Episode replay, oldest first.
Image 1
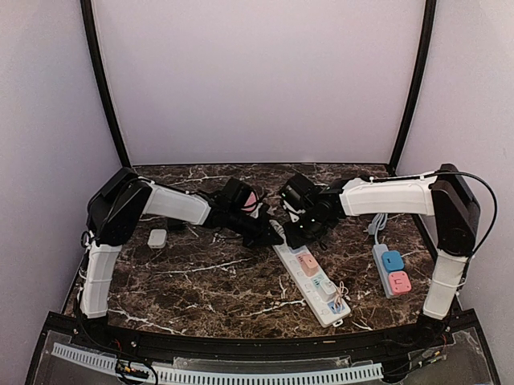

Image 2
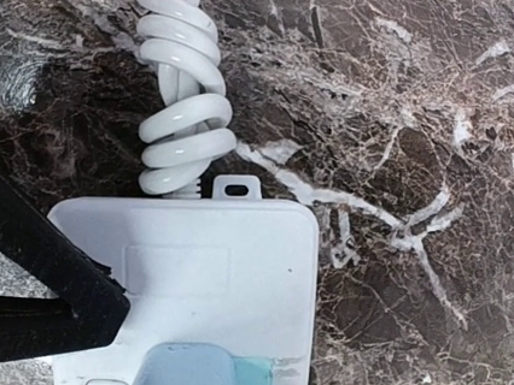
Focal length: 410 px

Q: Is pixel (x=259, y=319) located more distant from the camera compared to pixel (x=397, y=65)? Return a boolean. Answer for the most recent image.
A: false
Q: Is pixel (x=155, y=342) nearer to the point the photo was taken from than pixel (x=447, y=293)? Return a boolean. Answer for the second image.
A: true
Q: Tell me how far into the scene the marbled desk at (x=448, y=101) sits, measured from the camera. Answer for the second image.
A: 5.9 in
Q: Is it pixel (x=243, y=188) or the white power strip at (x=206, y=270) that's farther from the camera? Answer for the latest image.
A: pixel (x=243, y=188)
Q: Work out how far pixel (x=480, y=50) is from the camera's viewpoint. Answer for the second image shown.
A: 6.0 in
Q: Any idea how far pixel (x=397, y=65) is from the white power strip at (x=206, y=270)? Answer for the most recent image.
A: 4.1 in
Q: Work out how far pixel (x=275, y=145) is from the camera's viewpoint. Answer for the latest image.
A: 5.6 in
